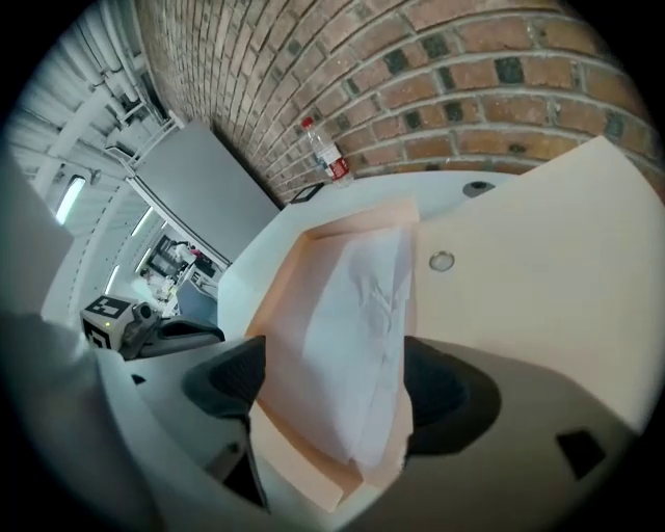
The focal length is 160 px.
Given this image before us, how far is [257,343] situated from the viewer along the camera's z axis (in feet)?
0.236

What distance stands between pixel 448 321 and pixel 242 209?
1.098 meters

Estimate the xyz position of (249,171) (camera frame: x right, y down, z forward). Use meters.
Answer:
(-0.598, -0.674, 0.984)

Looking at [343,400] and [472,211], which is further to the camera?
[472,211]

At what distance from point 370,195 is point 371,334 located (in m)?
0.319

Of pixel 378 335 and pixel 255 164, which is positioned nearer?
pixel 378 335

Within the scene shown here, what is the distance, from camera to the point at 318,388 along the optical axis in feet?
0.491

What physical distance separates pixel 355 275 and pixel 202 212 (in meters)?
1.014

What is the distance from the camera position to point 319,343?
0.607ft

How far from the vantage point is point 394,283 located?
0.596 feet

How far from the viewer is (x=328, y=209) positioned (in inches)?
17.23

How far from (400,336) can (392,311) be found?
2.9cm

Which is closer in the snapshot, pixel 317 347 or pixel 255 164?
pixel 317 347

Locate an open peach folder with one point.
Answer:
(539, 260)

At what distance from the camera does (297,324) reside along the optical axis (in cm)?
22.1

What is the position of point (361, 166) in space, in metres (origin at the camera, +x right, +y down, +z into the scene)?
(0.089, -0.290, 0.423)

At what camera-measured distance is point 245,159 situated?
847 mm

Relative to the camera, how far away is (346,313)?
0.630 ft
